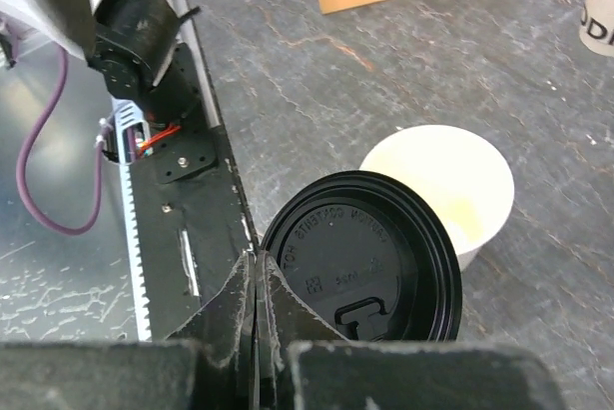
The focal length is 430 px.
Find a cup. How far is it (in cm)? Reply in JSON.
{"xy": [441, 159], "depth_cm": 27.0}
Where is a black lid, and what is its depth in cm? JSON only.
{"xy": [355, 239], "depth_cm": 17.4}
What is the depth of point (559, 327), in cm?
30.0
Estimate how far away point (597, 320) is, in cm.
29.4
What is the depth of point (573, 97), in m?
0.36
